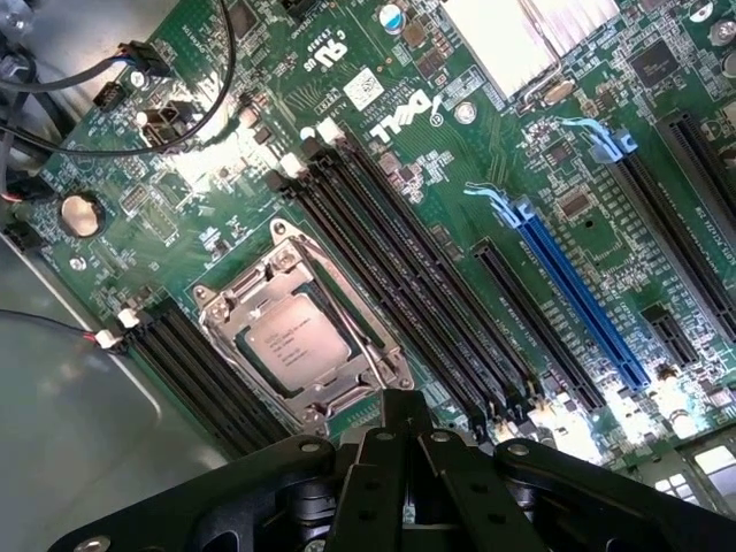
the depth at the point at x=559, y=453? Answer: Approx. 10.1 centimetres.
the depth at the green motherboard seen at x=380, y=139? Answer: Approx. 18.9 centimetres.
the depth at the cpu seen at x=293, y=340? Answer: Approx. 21.8 centimetres.
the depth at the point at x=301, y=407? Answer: Approx. 23.2 centimetres.
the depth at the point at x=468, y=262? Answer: Approx. 19.9 centimetres.
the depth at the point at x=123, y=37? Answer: Approx. 20.8 centimetres.
